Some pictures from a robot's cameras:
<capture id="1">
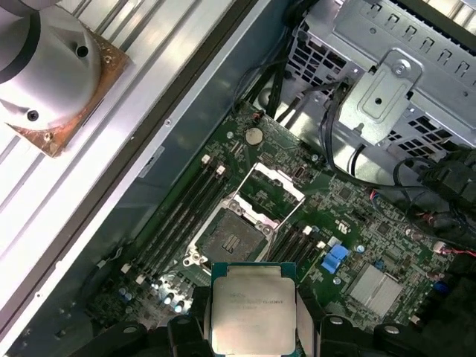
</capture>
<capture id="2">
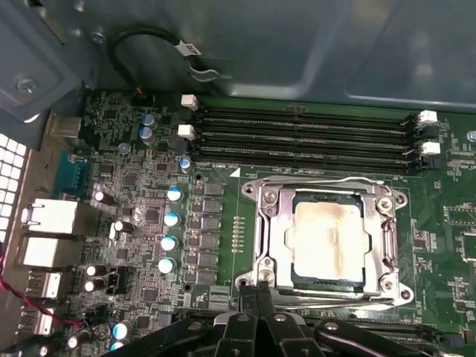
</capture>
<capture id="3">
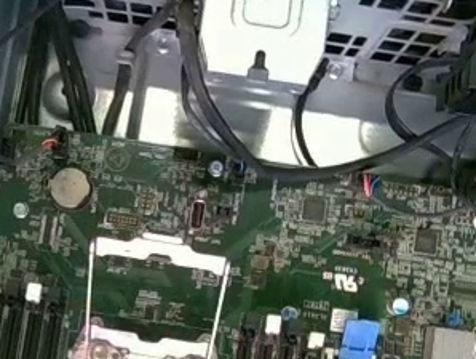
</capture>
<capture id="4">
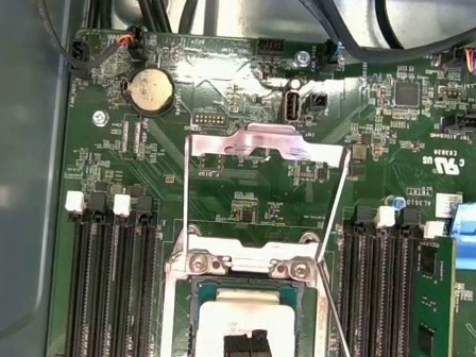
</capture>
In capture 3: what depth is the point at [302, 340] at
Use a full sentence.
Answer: The camera is separated from the point at [302, 340] by 30.4 centimetres.
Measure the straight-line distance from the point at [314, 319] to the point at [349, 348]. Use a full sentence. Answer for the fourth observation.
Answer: The point at [314, 319] and the point at [349, 348] sit about 2.1 centimetres from each other.
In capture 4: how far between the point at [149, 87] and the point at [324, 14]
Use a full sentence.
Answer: The actual distance between the point at [149, 87] and the point at [324, 14] is close to 8.3 centimetres.
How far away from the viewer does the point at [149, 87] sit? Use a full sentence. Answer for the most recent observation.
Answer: The point at [149, 87] sits 19.4 centimetres from the camera.
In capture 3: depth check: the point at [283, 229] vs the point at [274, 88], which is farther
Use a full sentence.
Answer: Of the point at [283, 229] and the point at [274, 88], the camera is farther from the point at [283, 229].
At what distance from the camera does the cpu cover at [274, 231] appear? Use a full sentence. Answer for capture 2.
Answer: The estimated depth of the cpu cover at [274, 231] from the camera is 17.2 centimetres.
